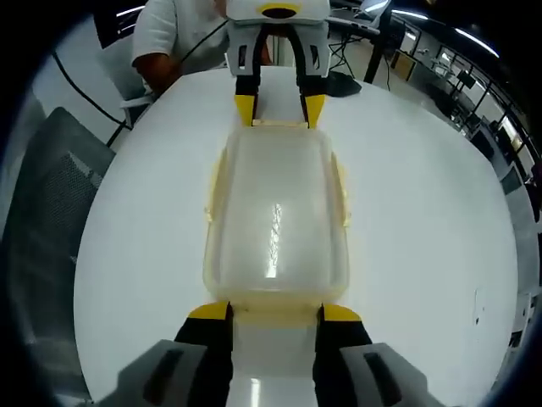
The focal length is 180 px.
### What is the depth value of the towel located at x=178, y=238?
not in frame

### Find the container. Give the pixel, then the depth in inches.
x=275, y=216, 5.3 in

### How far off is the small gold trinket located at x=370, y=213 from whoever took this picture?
not in the image

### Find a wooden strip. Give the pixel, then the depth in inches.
no wooden strip visible

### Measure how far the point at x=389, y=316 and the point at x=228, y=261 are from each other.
5.8 in

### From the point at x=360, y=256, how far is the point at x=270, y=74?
13.8 in

